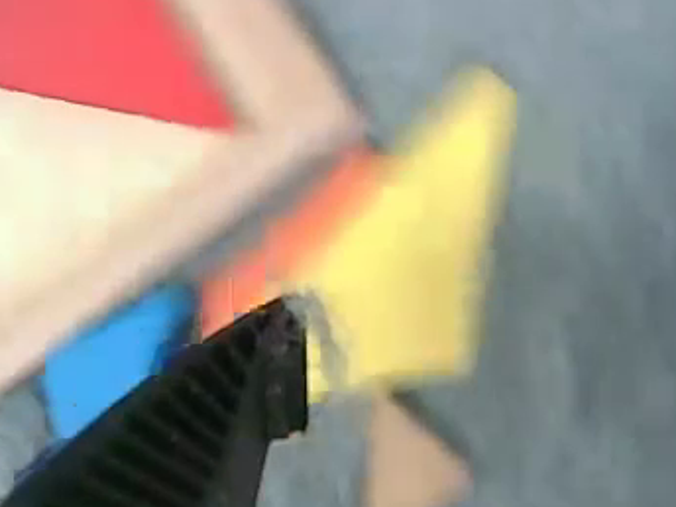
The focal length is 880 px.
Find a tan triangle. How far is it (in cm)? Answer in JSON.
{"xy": [409, 484], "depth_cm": 21.7}
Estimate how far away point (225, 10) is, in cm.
18.2
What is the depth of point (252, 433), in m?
0.11
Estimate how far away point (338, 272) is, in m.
0.20
